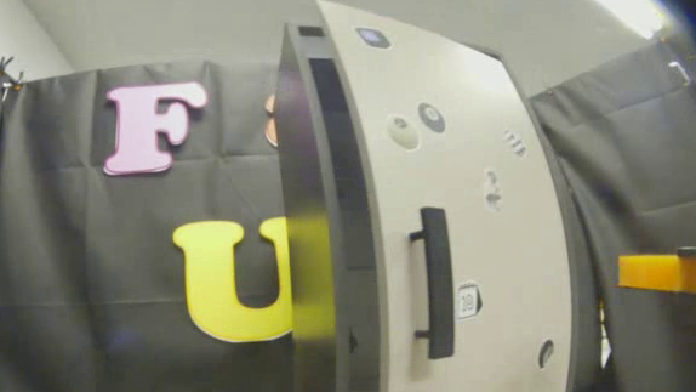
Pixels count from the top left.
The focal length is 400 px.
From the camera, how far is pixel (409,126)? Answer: 15.5 in
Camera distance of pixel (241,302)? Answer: 33.2 in
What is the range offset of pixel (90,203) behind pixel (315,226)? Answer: 11.2 in
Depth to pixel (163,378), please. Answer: 27.8 in
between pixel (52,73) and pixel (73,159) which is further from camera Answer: Pixel (52,73)
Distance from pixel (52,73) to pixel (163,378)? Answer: 93.7 in
